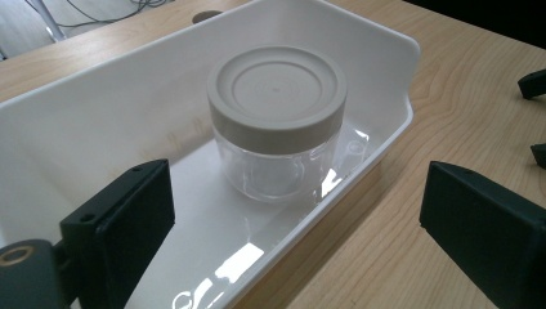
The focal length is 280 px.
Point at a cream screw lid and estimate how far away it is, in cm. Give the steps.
Pixel: (277, 86)
Opposite edges: (209, 100), (344, 100)
Span in pixels = 344 − 209 = 135 px
Physical span ≈ 7.1 cm
Depth = focal length × physical span / span in pixels = 280 × 7.1 / 135 = 14.7 cm
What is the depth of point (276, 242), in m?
0.192
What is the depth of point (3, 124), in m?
0.142
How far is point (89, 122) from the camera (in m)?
0.176
